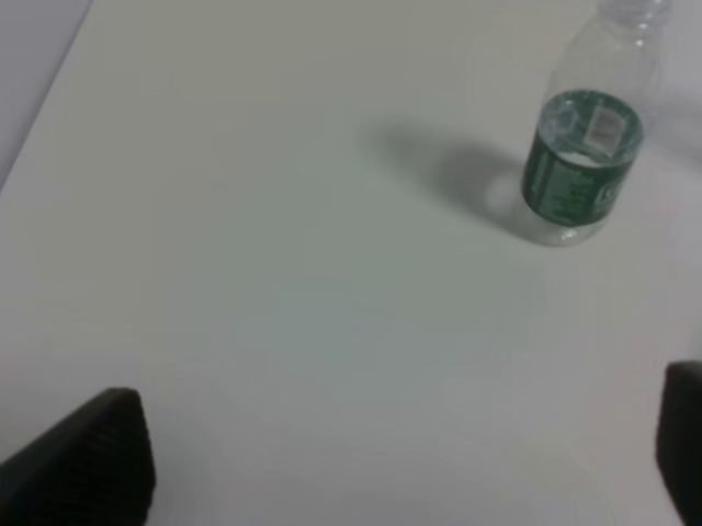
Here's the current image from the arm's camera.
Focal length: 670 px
Find the bottle. Give the pixel, then the depth in mm.
=> (582,147), 361 mm
